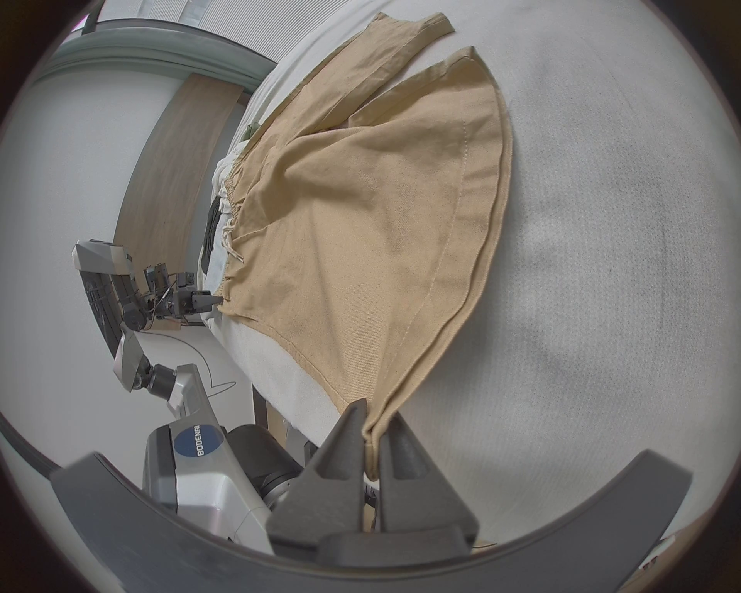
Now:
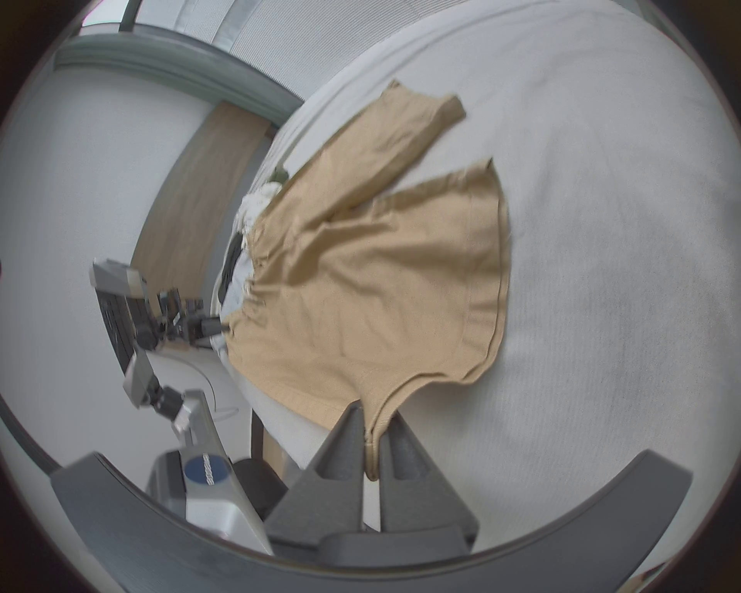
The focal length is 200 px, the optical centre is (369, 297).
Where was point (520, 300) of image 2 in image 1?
[536, 176]
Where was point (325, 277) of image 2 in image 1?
[308, 200]
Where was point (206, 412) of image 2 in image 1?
[199, 385]
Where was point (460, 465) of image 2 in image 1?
[484, 399]
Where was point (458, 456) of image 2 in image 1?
[481, 387]
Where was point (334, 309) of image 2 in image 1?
[314, 232]
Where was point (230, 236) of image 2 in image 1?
[209, 205]
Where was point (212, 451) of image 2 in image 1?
[205, 422]
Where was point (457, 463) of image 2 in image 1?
[480, 396]
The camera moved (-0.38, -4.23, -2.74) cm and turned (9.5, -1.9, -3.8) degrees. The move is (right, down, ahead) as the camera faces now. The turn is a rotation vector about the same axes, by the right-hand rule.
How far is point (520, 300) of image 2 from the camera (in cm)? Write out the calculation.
In image 1: (536, 176)
Lens distortion: too large to triangulate
Depth by eye ≈ 10.1 cm
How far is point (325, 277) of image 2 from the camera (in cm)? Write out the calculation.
In image 1: (308, 200)
Lens distortion: too large to triangulate
Depth by eye ≈ 22.4 cm
